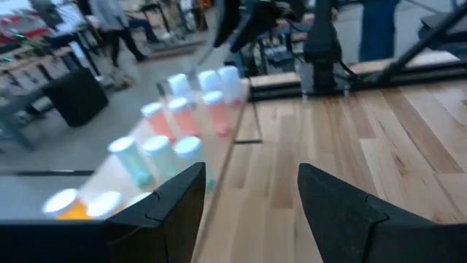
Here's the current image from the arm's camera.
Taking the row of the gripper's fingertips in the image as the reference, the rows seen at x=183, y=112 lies above it.
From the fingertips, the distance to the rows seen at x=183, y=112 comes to 243 mm.
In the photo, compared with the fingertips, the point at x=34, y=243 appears lower.
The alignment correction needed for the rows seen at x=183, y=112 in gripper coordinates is 83 mm left and 31 mm down.
